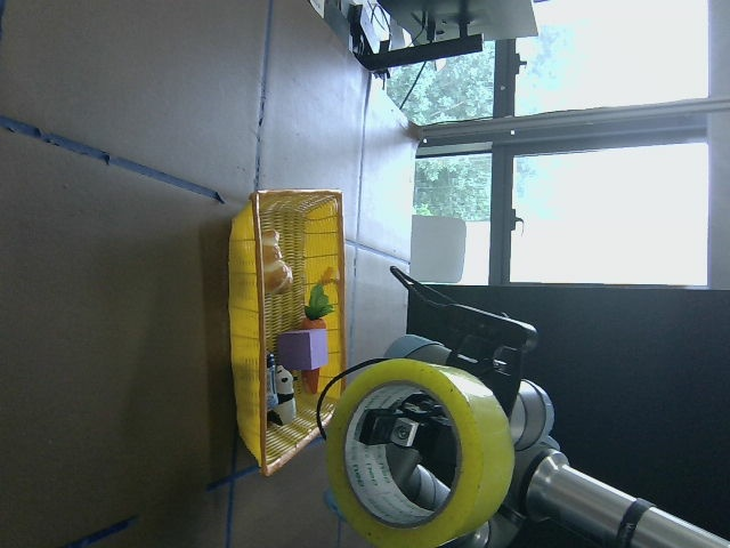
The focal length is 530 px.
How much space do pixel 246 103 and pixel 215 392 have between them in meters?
0.417

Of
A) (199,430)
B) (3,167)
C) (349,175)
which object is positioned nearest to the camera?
(3,167)

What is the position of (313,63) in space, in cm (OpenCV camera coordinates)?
(-9.6, -38.9, 96.7)

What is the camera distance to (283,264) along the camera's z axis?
783 mm

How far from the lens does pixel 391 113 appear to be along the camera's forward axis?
1384mm

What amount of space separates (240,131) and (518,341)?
1.665ft

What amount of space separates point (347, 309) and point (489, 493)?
85.0 centimetres

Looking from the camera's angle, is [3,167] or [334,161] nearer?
[3,167]

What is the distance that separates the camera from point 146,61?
1.962ft

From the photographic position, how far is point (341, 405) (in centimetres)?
34.6

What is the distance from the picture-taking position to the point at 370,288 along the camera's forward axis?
49.46 inches

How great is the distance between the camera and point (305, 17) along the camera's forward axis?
93.7cm

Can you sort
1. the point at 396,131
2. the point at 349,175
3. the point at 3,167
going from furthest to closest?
the point at 396,131, the point at 349,175, the point at 3,167

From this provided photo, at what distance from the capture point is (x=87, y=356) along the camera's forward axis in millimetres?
531

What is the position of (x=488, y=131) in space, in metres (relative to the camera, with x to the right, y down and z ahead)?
(0.342, -0.404, 1.476)

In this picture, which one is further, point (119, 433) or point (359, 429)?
point (119, 433)

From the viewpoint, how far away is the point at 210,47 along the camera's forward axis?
27.58 inches

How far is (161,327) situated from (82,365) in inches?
4.42

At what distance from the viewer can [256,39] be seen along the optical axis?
2.620ft

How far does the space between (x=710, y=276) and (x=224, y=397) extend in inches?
89.79

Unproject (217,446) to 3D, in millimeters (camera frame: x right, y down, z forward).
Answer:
(-203, 232, 727)

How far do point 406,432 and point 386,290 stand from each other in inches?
39.35

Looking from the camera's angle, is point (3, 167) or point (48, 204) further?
point (48, 204)
